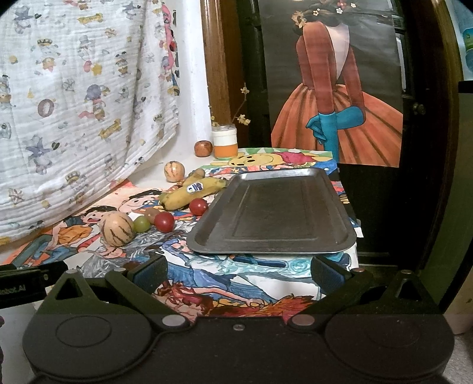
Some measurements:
Does a band rising from the image's bottom edge touch the striped tan melon @ (117,228) before it touches the white-and-orange jar? Answer in JSON.
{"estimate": "yes"}

If you stood in front of the camera looking at it, would the woman be on your right? Answer in JSON.
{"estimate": "no"}

If the camera panned left, would the woman's distance from the centre of the view grow? Answer in JSON.
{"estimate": "yes"}

Which way, left or right, should the view swing so the shot moves off the striped tan melon @ (117,228) and onto the white-and-orange jar? Answer in JSON.
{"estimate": "right"}

If this image were rotated a full 360 degrees, on which side of the striped tan melon @ (117,228) would the red apple be, left or right? Answer in JSON.
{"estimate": "right"}

If a radar at the camera scanned the scene, which of the woman or the smaller striped melon @ (174,171) would give the shorter echo delay? Answer in JSON.
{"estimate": "the smaller striped melon"}

